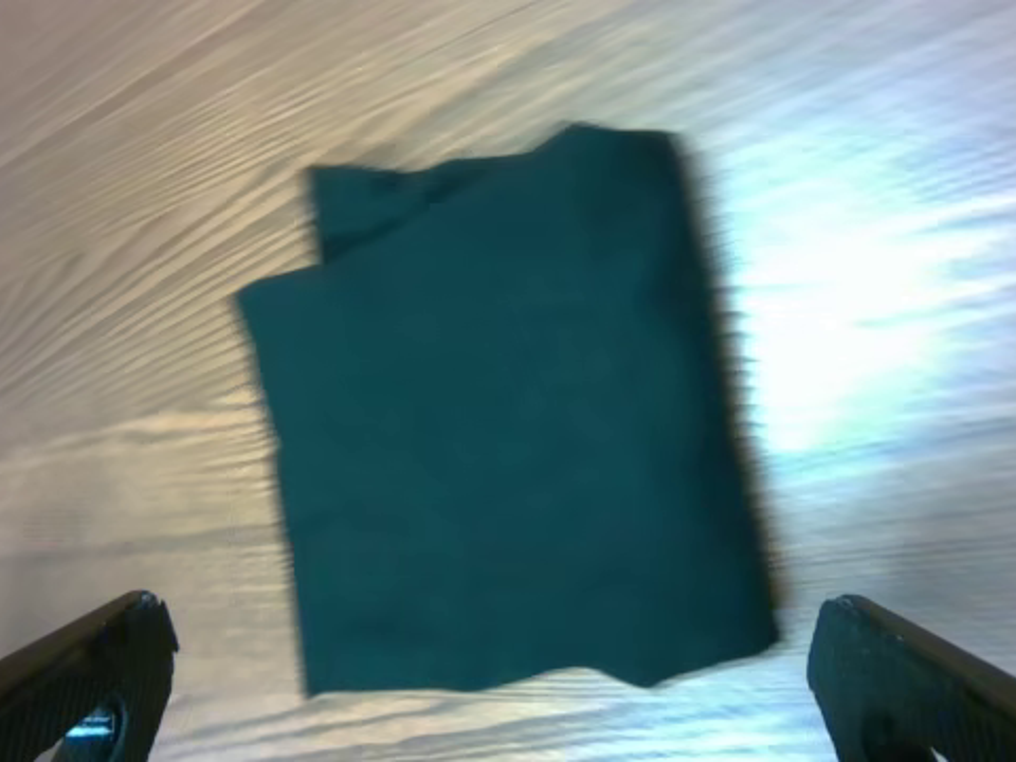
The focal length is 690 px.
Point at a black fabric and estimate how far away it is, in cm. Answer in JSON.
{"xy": [519, 500], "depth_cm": 24.5}
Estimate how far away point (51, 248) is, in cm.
46.8
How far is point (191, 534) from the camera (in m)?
0.394
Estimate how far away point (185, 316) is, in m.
0.402
